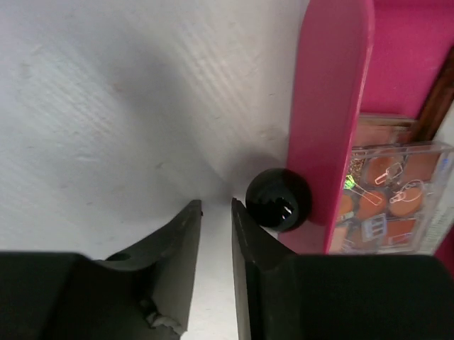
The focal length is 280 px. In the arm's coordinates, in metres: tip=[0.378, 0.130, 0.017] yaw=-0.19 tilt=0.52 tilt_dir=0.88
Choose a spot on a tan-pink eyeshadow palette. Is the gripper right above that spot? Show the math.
Tan-pink eyeshadow palette: at (386, 205)
Going straight down, the gripper lands at: (215, 204)
Offset right in the picture ≈ 0.085 m
Offset up in the picture ≈ 0.003 m
Picture right, in the arm's axes = (cos(yaw), sin(yaw)) = (cos(-0.19), sin(-0.19)) = (0.982, -0.189)
Picture up, in the arm's axes = (-sin(yaw), cos(yaw)) = (0.189, 0.982)
Move = offset right × picture right + offset up × picture up = 0.085 × (0.982, -0.189) + 0.003 × (0.189, 0.982) = (0.084, -0.013) m
Goal = tip + move = (0.378, 0.130) + (0.084, -0.013) = (0.462, 0.117) m
Length of the move = √(0.084² + (-0.013)²) = 0.085 m
Lined up (within 0.02 m)? 0.085 ≥ 0.02, so no
